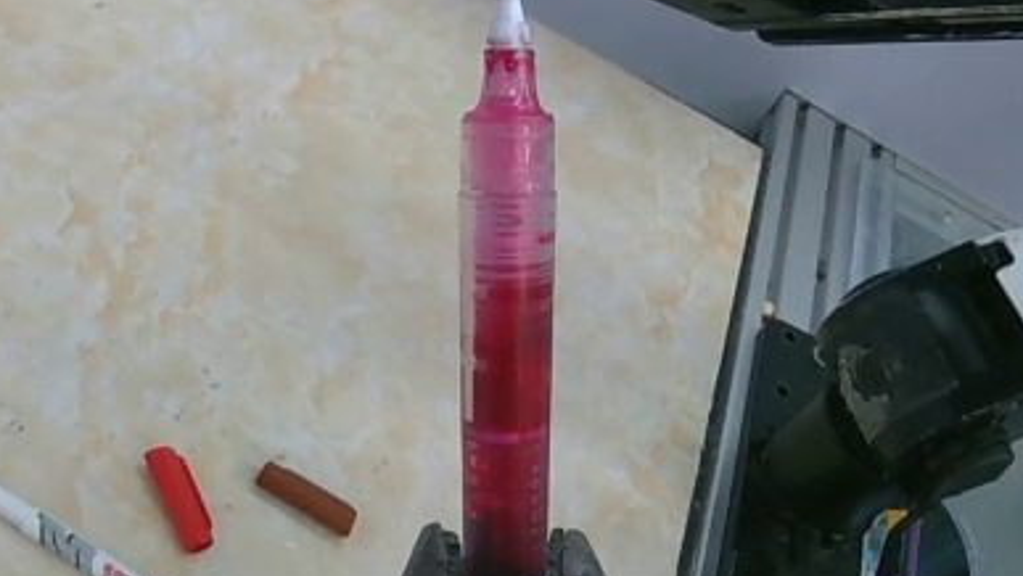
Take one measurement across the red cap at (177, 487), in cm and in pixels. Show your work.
Physical size ≈ 4.3 cm
Endpoints: (161, 447), (203, 550)
Apparent size = √((203 − 161)² + (550 − 447)²) = 111 px
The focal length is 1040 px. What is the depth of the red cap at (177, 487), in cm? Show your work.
Distance from the camera = focal length × physical size / apparent size = 1040 × 4.3 / 111 = 40.3 cm
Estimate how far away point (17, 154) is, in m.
0.439
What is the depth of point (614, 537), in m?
0.461
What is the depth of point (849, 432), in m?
0.448
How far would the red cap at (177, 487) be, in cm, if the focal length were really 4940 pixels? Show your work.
Distance from the camera = focal length × physical size / apparent size = 4940 × 4.3 / 111 = 191.4 cm
